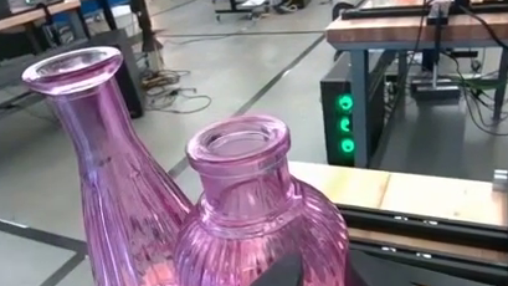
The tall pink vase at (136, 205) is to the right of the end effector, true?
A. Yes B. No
B
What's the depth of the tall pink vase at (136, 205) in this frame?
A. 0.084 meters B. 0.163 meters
B
